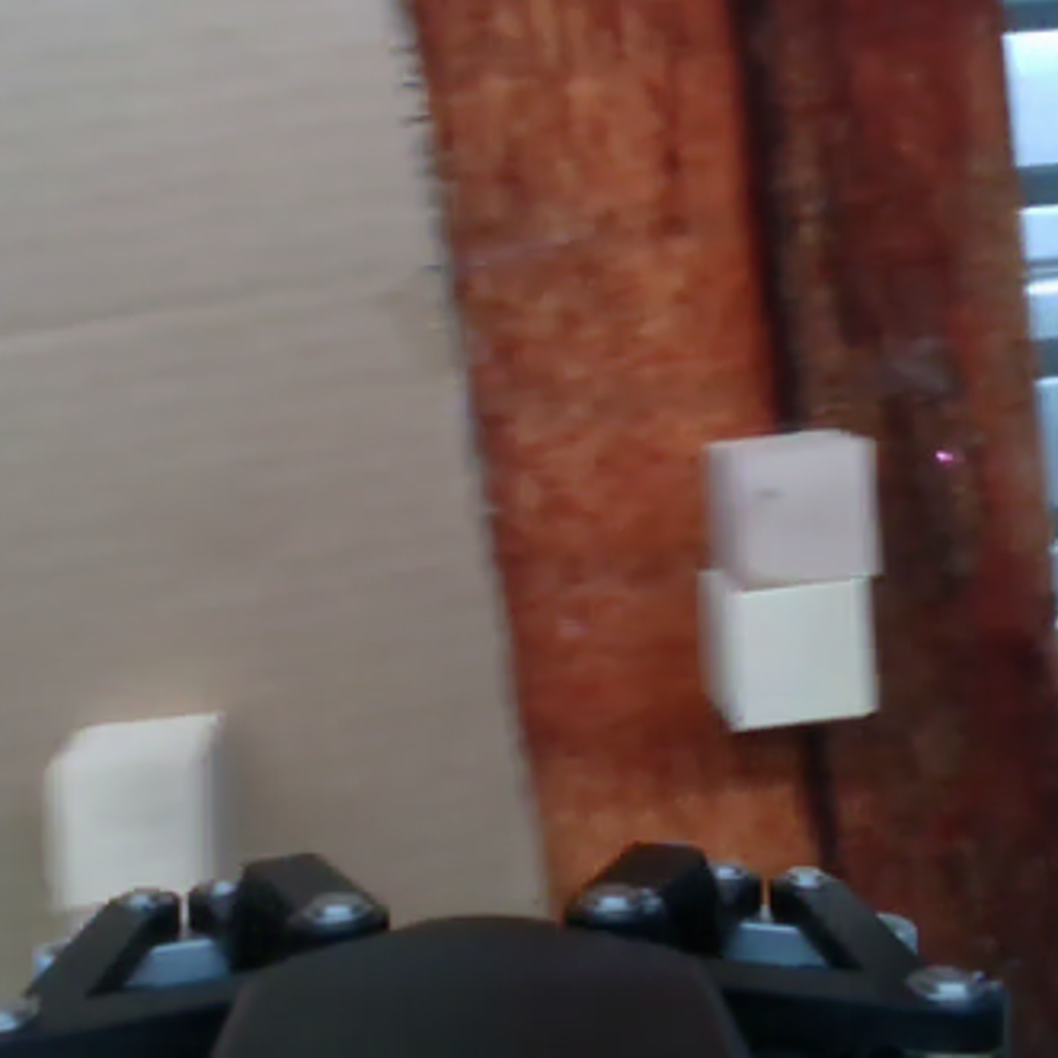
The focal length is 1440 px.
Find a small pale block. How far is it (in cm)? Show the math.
Location: (787, 637)
Opposite edges: (705, 651), (871, 642)
Apparent size = sqrt((871 - 705)^2 + (651 - 642)^2) = 166 px
Physical size: about 3.7 cm
Distance = focal length * physical size / apparent size = 1440 * 3.7 / 166 = 32.1 cm
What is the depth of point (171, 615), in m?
0.328
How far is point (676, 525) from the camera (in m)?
0.340
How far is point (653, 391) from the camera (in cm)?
33.6
